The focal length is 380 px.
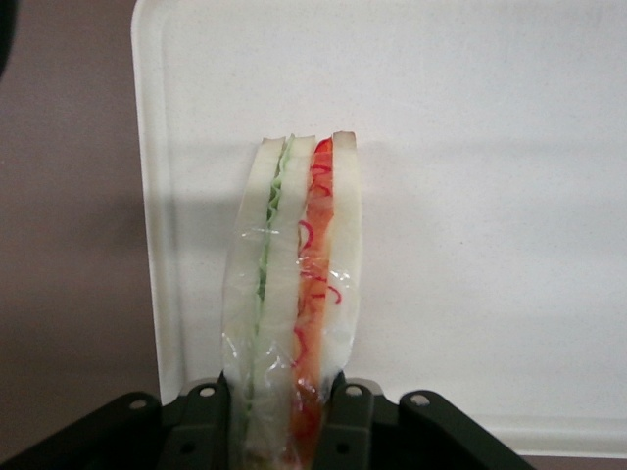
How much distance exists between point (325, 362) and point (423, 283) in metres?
0.116

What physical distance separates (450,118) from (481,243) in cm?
7.2

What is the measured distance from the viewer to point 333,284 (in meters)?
0.127

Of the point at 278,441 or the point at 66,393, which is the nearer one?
the point at 278,441

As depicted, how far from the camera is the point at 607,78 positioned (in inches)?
7.72

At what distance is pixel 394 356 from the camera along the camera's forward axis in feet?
0.758

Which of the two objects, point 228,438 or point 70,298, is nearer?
point 228,438

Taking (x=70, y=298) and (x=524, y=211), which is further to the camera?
(x=70, y=298)

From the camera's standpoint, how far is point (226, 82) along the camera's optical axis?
202 millimetres

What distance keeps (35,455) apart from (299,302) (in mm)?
77

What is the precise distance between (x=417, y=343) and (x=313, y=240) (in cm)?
13.2

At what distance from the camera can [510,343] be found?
227 millimetres

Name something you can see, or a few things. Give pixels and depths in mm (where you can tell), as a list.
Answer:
- cream tray (470, 147)
- sandwich (292, 294): 126 mm

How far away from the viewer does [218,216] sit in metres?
0.217

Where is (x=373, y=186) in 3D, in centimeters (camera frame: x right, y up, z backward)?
(3.2, 3.0, -21.1)

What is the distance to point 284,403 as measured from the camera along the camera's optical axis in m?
0.119

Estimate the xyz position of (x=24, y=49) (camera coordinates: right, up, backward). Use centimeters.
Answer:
(-15.7, 10.3, -20.4)

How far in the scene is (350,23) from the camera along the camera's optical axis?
0.637 ft
